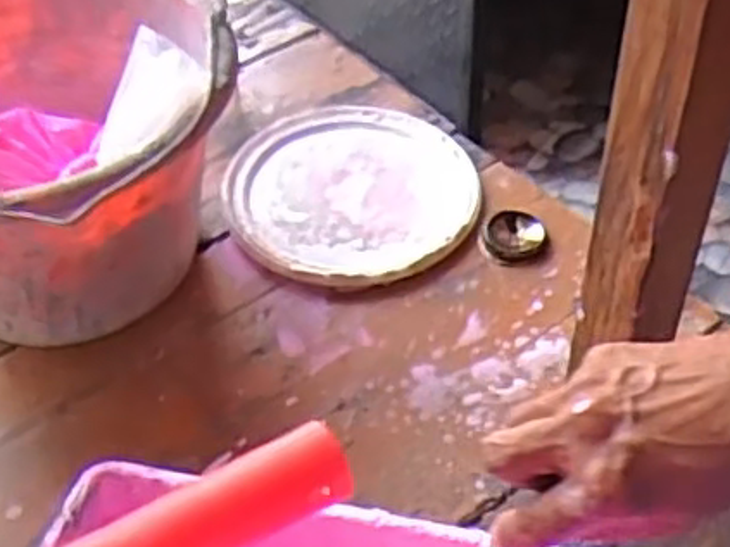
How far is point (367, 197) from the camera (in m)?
0.755
